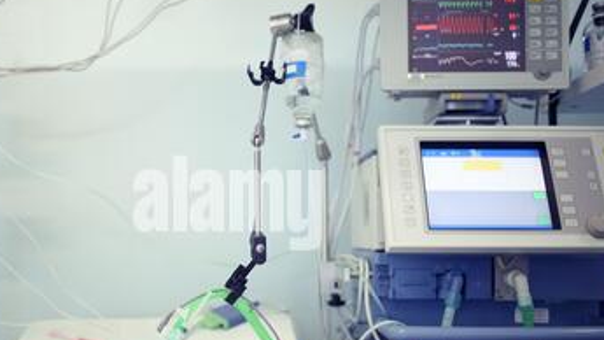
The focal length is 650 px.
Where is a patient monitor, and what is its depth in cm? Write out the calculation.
Pixel: (475, 30)
Endpoints: (382, 32), (568, 30)
Size in pixels = √((568 - 382)² + (32 - 30)²) = 186 px
Actual size ≈ 35.0 cm
Distance = focal length × actual size / size in pixels = 650 × 35.0 / 186 = 122.3 cm
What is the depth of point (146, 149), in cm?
156.3
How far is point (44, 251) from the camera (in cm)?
155.0
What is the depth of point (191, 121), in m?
1.565
